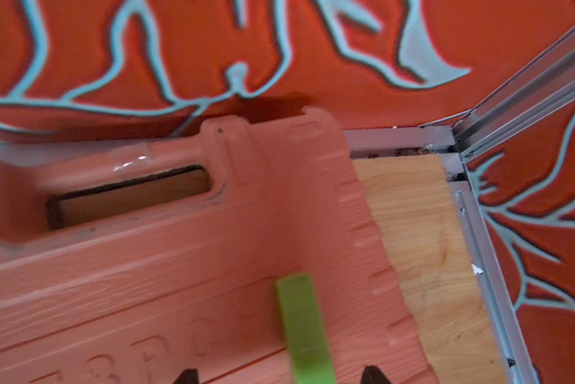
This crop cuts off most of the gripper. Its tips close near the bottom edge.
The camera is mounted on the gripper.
Operator: How far should you strafe to line up with the green usb drive at column 304, row 336? Report lengths in centimeters.
Robot: right 1.0 cm
Operator: Along the line the hand is pointing, how far ahead of the fingertips does the green usb drive at column 304, row 336 lie?
A. 6.8 cm B. 1.5 cm C. 14.3 cm D. 3.2 cm
Robot: D
